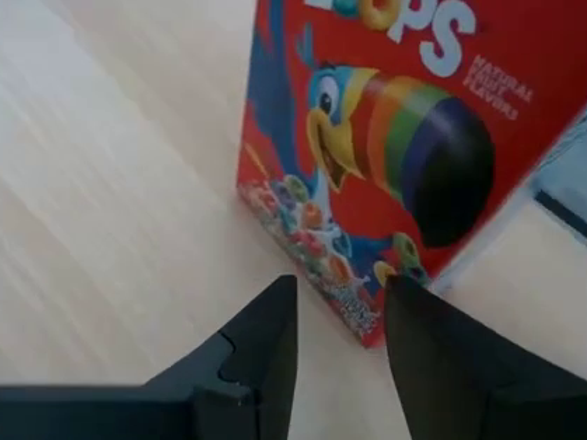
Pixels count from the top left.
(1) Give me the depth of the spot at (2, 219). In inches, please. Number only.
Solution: 5.5
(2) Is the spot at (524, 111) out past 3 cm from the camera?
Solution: yes
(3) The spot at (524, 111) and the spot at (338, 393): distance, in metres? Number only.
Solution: 0.090
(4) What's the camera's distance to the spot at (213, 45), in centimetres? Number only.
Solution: 21.1
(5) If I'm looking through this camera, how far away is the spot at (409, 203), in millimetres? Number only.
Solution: 96
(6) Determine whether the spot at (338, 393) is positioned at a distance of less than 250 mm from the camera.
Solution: yes
